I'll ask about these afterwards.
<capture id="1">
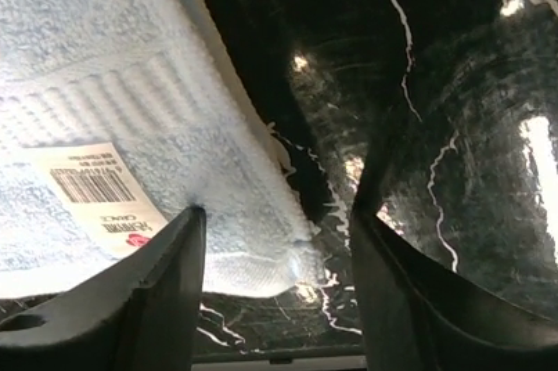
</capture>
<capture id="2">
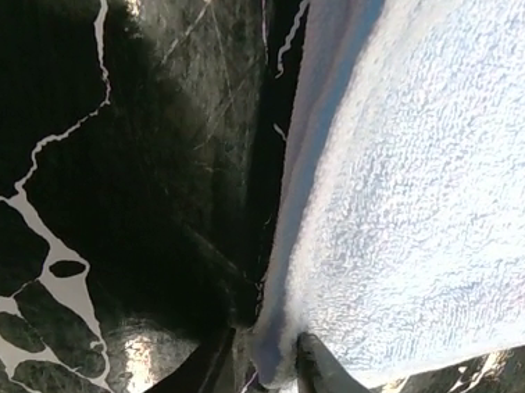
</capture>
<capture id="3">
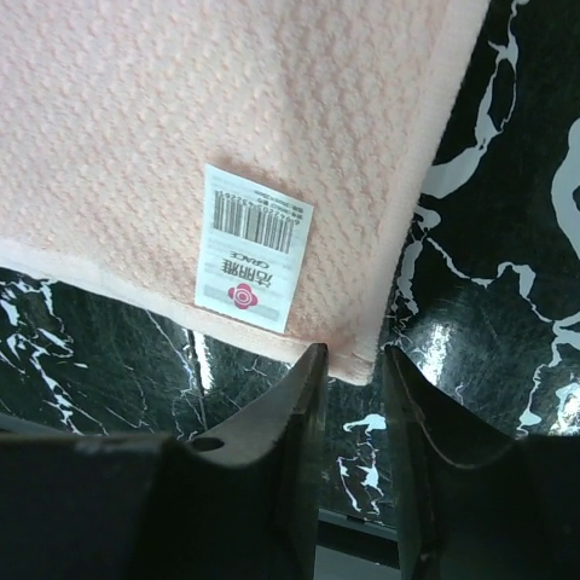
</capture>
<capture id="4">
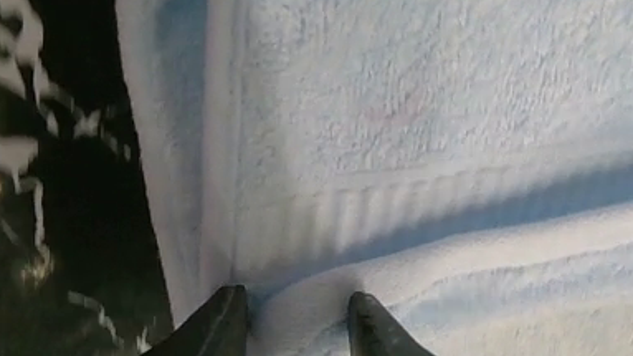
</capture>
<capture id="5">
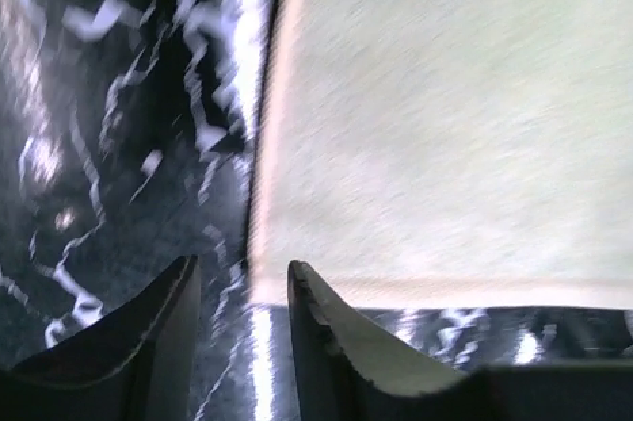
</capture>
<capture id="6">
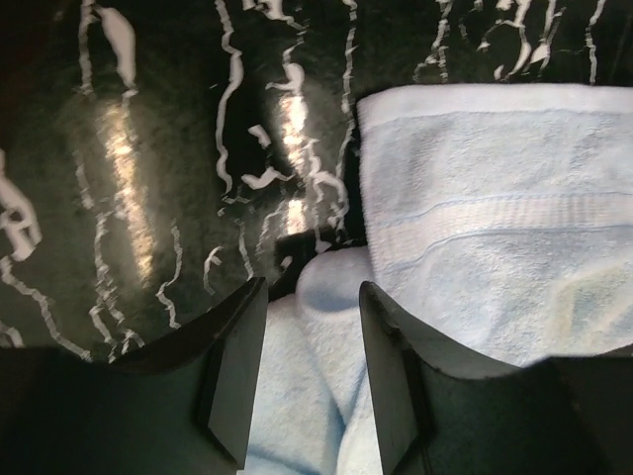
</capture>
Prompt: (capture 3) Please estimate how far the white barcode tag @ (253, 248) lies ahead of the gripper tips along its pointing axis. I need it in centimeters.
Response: 1.6 cm

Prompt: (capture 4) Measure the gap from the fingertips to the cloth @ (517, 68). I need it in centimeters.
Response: 7.4 cm

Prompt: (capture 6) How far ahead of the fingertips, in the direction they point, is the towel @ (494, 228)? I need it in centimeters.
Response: 7.3 cm

